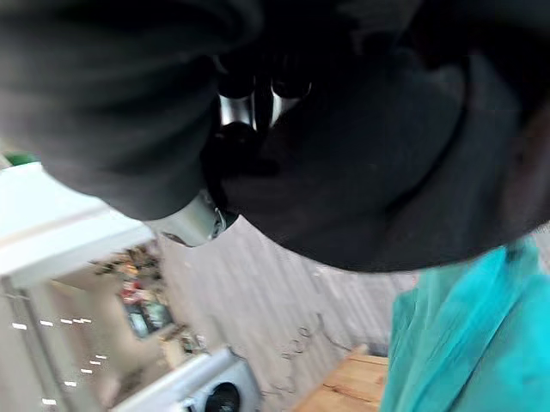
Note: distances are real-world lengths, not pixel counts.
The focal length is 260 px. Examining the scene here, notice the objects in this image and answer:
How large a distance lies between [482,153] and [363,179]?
0.03m

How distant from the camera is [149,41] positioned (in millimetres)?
43

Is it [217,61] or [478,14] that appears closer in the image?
[478,14]

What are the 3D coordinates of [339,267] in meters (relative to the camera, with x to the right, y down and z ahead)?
(0.024, 0.017, 0.085)

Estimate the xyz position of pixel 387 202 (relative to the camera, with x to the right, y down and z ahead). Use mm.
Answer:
(32, -4, 69)

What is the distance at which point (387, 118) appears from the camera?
0.201 feet

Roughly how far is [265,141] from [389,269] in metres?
0.05

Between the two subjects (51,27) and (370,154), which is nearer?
(51,27)

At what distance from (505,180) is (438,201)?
0.02 m

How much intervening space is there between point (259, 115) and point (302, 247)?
52mm

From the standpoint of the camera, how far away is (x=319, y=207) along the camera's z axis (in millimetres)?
73

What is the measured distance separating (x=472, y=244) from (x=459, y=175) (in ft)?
0.07

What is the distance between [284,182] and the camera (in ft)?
0.23

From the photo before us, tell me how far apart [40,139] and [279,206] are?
2.21 inches

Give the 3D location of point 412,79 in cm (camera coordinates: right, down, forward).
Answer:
(3.3, -3.1, 5.8)

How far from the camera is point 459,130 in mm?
60

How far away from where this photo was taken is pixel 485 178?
0.06 meters

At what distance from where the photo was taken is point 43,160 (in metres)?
0.06

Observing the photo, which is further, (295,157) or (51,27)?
(295,157)

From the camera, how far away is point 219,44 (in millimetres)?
51

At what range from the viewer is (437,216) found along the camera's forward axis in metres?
0.07
